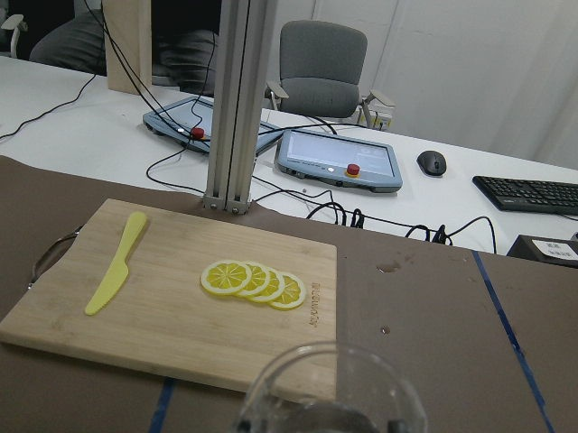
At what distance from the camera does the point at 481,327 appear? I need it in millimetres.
About 536 mm from the camera.
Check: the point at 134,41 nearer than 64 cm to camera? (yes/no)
no
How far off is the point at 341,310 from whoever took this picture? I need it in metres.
About 0.514 m from the camera.
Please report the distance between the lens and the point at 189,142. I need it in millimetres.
The camera is 949 mm from the point at 189,142.
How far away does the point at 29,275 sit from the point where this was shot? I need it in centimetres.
Around 47.1 cm.
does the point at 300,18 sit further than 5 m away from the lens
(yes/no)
no
